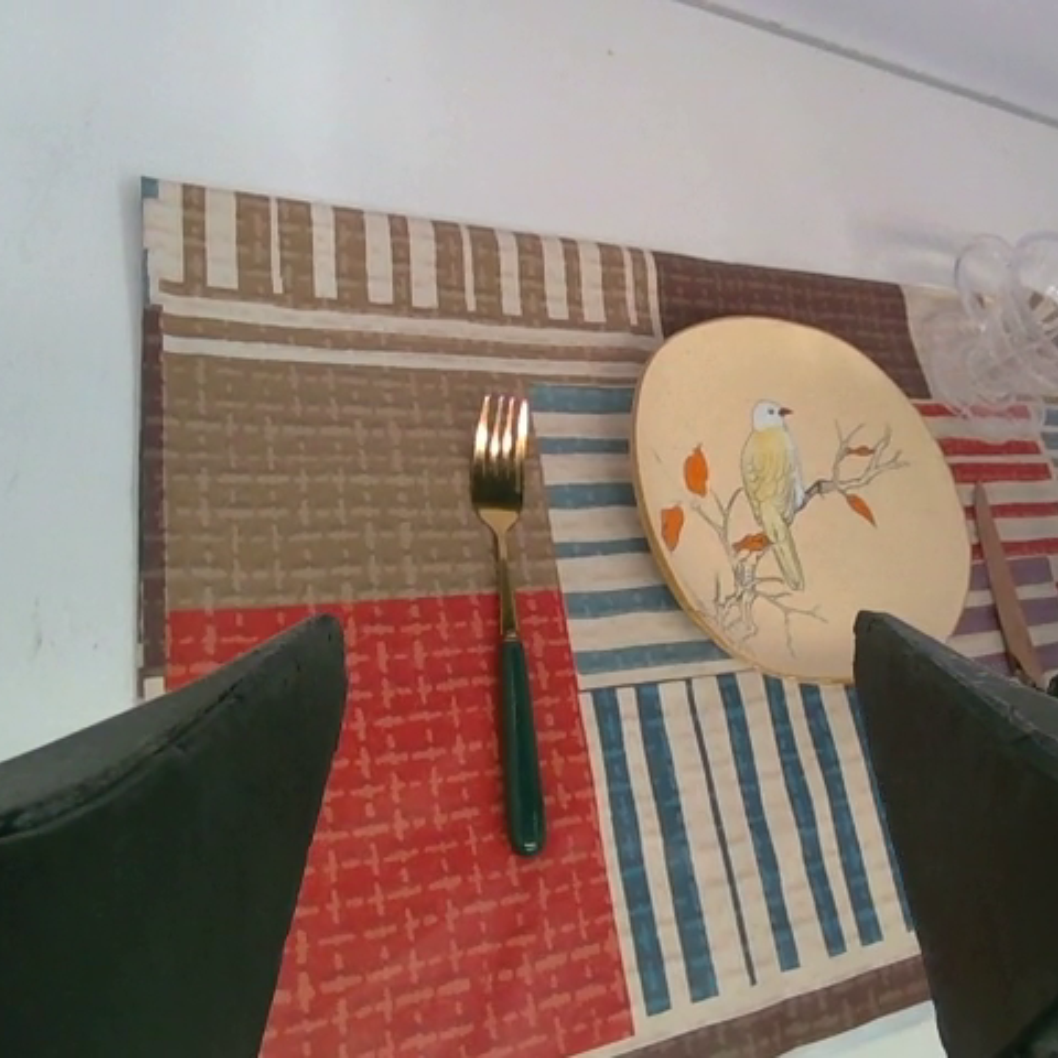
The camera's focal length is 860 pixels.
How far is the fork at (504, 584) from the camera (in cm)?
37.1
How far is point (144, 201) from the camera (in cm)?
36.1
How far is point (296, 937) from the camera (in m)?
0.288
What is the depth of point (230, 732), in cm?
10.4
